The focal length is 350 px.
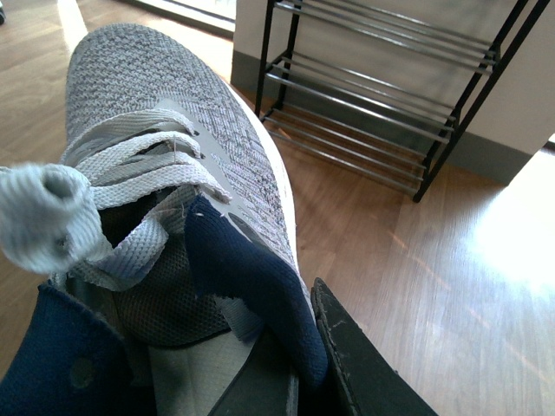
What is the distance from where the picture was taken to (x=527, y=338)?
2.237 feet

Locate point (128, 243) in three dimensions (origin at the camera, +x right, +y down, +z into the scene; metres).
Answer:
(-0.038, 0.008, 0.088)

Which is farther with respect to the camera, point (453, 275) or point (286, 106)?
point (286, 106)

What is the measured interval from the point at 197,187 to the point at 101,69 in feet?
0.355

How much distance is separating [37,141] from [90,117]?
37.43 inches

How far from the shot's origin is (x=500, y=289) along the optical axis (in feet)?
2.469

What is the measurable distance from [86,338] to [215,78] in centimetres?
12.8

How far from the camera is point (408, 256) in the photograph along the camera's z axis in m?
0.778

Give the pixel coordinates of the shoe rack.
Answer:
(390, 95)

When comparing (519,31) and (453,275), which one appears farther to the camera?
(453,275)

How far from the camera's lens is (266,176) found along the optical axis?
0.425 ft

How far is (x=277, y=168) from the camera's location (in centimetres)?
13.9

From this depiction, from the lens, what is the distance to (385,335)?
639 mm

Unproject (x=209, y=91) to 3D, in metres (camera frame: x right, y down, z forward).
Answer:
(-0.031, -0.056, 0.159)

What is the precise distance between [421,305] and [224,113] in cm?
67.5

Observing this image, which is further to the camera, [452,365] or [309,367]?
[452,365]

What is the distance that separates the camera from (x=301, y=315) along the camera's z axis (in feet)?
0.230

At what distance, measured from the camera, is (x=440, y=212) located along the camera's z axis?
2.917ft
